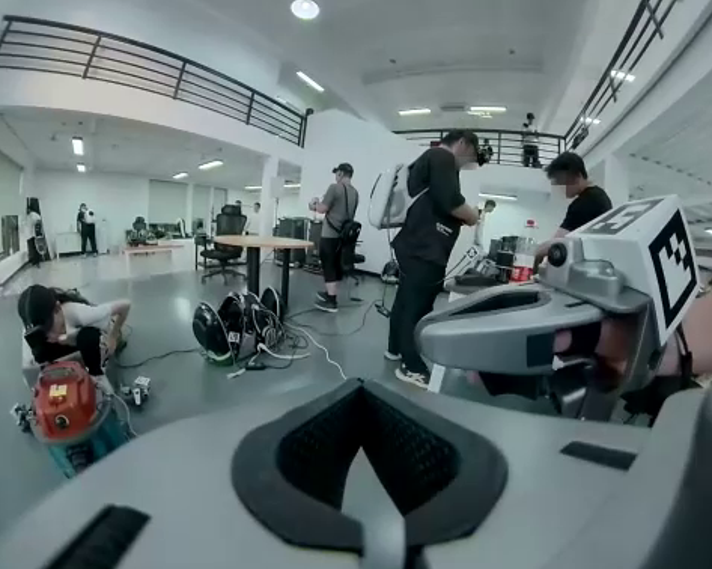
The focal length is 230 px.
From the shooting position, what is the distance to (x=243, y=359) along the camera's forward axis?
4.748 feet

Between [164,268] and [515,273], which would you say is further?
[164,268]

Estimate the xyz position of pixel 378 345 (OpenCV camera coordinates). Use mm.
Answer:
(191, 521, 1907)

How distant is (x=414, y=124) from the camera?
759.7 cm

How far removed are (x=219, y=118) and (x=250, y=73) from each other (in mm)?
1518

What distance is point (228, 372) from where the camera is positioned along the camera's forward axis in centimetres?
131.3

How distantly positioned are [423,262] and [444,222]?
0.260 metres

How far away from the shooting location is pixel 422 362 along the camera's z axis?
142.8 centimetres

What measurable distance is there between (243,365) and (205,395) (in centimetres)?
34.1

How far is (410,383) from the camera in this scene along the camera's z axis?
4.660ft

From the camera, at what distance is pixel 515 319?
0.101m

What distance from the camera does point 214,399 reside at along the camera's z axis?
107.5cm

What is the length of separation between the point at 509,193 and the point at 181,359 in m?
7.000

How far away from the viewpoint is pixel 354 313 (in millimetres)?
2565

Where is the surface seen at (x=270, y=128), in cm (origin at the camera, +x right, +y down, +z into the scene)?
(-203.1, -362.7, 446.3)

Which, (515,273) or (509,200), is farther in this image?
(509,200)

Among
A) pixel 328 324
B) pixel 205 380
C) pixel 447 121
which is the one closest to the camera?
pixel 205 380

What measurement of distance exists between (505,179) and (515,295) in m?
5.948

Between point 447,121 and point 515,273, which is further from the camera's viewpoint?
point 447,121

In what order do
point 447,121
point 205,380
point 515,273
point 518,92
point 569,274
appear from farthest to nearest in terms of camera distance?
point 447,121 → point 518,92 → point 205,380 → point 515,273 → point 569,274

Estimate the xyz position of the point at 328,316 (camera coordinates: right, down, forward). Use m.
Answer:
(-0.289, 0.348, 2.418)

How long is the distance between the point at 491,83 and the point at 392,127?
431.6cm

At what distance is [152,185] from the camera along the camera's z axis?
16.972ft
